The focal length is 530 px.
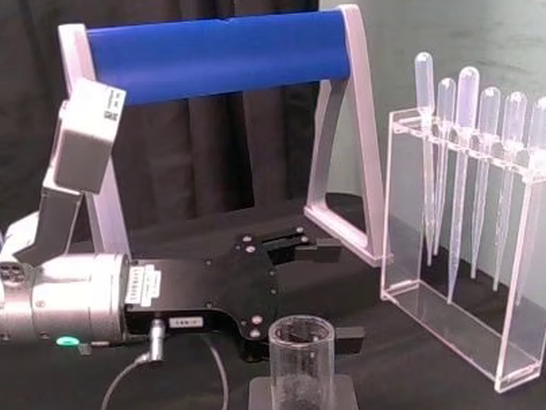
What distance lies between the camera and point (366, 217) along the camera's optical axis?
2.005 feet

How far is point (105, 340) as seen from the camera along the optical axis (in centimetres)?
33.7

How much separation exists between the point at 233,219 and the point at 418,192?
0.299m

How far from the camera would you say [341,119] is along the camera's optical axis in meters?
0.759

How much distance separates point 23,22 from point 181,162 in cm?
39.4

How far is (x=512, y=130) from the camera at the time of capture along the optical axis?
15.13 inches

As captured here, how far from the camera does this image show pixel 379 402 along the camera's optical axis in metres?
0.418

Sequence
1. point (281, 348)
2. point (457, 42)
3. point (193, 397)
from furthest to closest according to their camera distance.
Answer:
1. point (457, 42)
2. point (193, 397)
3. point (281, 348)

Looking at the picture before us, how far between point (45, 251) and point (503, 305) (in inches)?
16.63

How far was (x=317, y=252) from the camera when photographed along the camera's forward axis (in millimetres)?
390

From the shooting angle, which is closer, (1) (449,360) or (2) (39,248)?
(2) (39,248)

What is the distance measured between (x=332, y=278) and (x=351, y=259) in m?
0.047

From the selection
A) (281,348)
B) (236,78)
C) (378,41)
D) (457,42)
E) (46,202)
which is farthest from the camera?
(378,41)

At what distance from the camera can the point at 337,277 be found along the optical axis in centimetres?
59.3

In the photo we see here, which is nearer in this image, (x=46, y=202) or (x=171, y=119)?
(x=46, y=202)

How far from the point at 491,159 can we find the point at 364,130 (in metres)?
0.212

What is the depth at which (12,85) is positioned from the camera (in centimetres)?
102.3

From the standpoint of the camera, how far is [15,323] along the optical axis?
0.318 m

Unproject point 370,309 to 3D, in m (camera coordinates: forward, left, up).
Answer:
(0.532, -0.097, -0.104)

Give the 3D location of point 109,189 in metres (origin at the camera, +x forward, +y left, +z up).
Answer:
(0.468, 0.144, 0.014)

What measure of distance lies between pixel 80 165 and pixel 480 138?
30.2 centimetres

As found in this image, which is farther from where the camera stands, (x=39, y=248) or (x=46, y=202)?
(x=39, y=248)

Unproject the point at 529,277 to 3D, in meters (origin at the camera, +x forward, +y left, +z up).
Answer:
(0.387, -0.186, -0.052)
